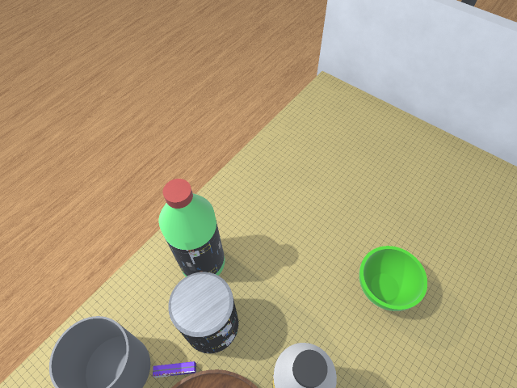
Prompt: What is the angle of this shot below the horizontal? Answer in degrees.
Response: 58

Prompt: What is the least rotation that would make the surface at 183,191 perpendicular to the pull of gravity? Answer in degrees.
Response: 0

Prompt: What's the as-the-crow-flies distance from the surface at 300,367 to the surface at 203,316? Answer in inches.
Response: 5

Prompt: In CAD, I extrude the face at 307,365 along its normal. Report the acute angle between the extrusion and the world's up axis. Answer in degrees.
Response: 0

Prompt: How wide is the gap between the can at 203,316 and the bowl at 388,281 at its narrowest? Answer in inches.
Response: 7

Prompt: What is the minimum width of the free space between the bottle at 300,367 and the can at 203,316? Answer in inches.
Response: 3

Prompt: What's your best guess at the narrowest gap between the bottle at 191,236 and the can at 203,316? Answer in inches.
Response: 1

